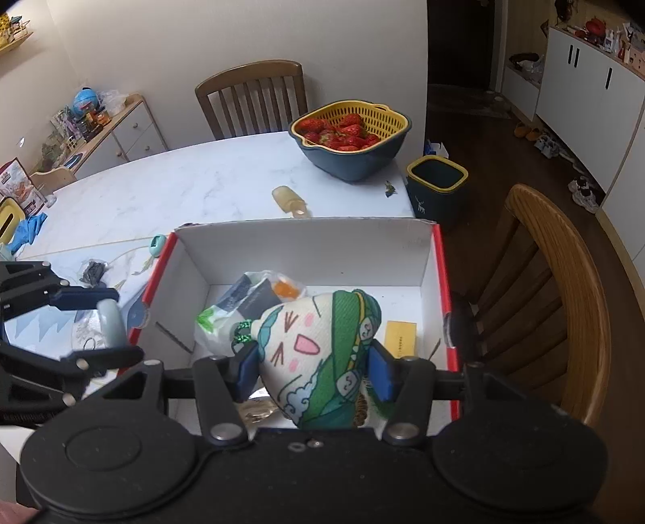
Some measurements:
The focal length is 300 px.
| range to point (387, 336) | 28.5 centimetres |
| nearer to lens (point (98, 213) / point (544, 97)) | point (98, 213) |
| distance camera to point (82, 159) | 78.3 centimetres |
